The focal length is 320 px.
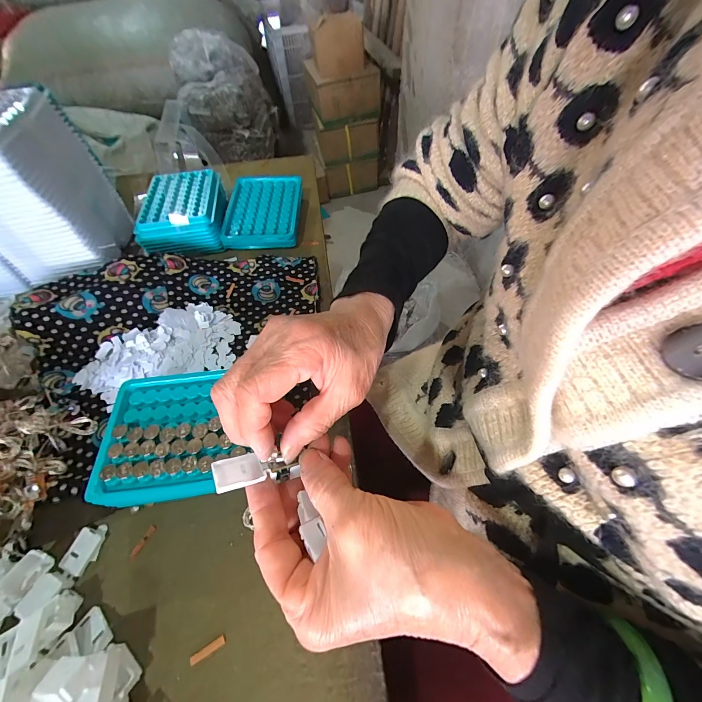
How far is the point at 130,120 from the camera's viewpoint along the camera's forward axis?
160.9 centimetres

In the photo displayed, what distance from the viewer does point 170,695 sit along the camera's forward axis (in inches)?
7.61

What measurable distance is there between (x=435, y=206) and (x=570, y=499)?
0.849ft

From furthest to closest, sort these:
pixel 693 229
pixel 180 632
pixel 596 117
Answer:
pixel 180 632 > pixel 596 117 > pixel 693 229

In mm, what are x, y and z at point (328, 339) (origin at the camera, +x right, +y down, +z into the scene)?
(-13, -7, 178)

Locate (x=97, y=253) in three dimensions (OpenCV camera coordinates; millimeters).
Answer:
(-287, -110, 366)

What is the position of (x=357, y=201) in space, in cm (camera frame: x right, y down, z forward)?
(3.7, -81.6, 176.4)

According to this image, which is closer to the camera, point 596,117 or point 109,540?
point 596,117

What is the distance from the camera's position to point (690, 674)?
0.517 feet

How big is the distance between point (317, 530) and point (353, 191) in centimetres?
203.8

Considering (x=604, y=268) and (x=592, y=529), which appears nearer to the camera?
(x=604, y=268)

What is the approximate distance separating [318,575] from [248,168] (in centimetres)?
61.1

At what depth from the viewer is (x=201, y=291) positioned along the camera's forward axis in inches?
14.41

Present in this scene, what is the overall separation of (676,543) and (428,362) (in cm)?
30.5

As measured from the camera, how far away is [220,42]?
1.384 metres

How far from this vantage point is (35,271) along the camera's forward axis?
367mm

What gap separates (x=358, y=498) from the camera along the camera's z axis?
160mm

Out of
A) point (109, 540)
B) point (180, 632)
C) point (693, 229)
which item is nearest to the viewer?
point (693, 229)

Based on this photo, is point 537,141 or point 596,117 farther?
point 537,141

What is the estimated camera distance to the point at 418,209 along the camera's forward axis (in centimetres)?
30.0

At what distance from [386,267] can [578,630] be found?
9.23 inches

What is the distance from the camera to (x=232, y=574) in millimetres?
226

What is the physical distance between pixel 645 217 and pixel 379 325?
0.473 feet
